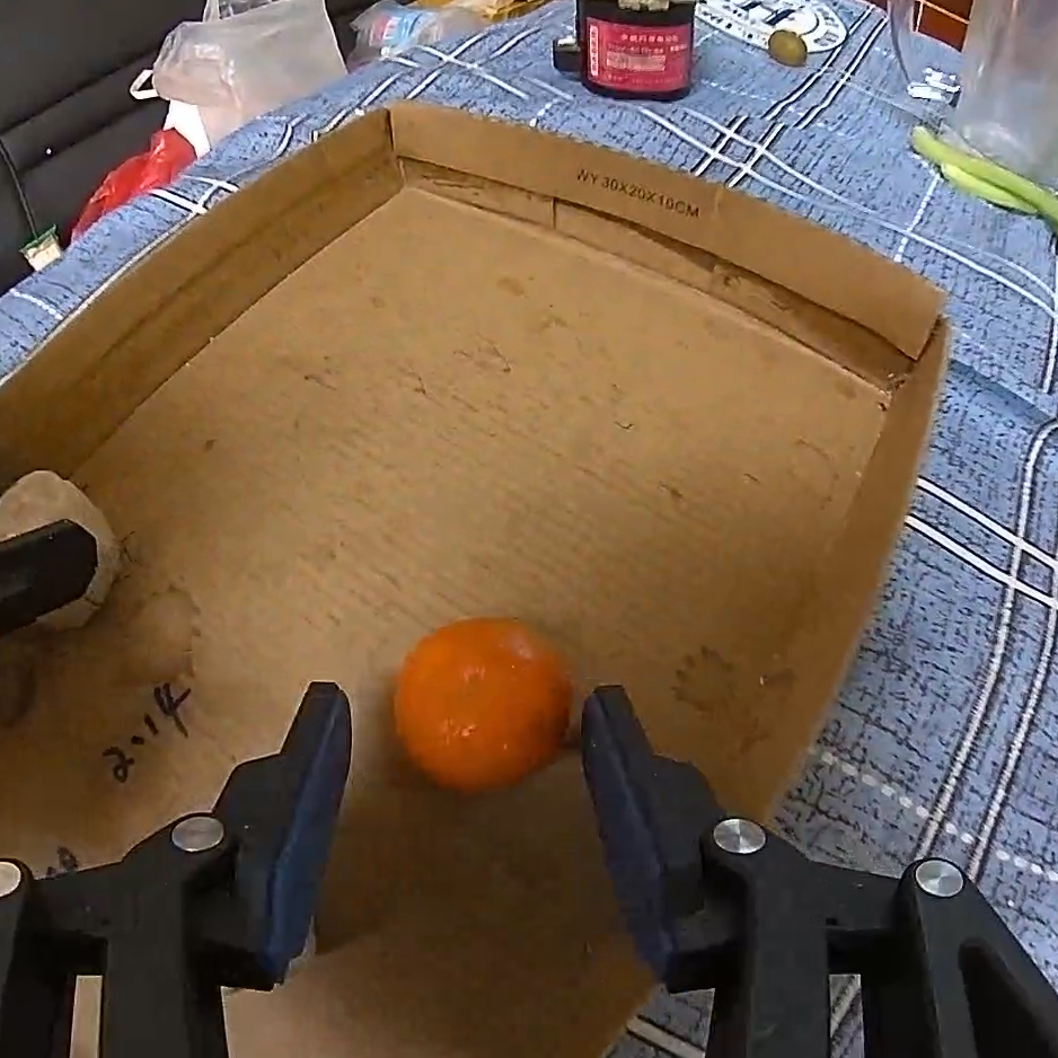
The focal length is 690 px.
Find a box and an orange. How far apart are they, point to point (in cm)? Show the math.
Box: pixel (653, 195), depth ≈ 18.6 cm
Orange: pixel (481, 703), depth ≈ 11.7 cm
Offset across the image ≈ 14.0 cm
Depth offset = 18.6 − 11.7 = 6.9 cm
Distance = √(offset across the image² + depth offset²) = √(14.0² + 6.9²) = 15.6 cm
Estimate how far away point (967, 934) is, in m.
0.051
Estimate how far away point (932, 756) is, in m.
0.125
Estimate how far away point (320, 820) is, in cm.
9.1
